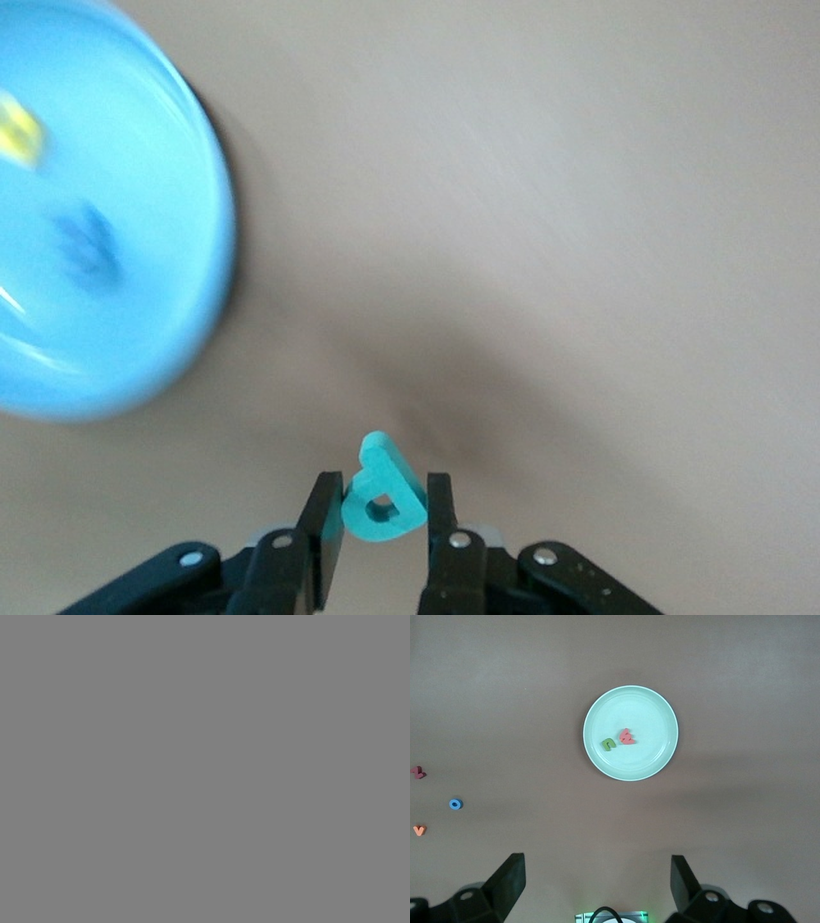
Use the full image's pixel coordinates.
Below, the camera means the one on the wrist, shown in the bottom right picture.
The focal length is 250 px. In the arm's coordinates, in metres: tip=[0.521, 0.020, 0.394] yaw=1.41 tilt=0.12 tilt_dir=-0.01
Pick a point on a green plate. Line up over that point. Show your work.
Green plate: at (649, 711)
Going straight down, the gripper lands at: (606, 755)
Error right in the picture ~ 0.092 m
Error up in the picture ~ 0.093 m
Picture right, in the arm's axes = (cos(yaw), sin(yaw)) = (cos(1.41), sin(1.41)) = (0.160, 0.987)
Picture up, in the arm's axes = (-sin(yaw), cos(yaw)) = (-0.987, 0.160)
Move = error right * picture right + error up * picture up = 0.092 * (0.160, 0.987) + 0.093 * (-0.987, 0.160) = (-0.077, 0.106) m
Target = tip + move = (0.521, 0.020) + (-0.077, 0.106) = (0.444, 0.126) m
Distance to move = sqrt((-0.077)**2 + 0.106**2) = 0.131 m
Already lined up (within 0.02 m)? 0.131 >= 0.02, so no
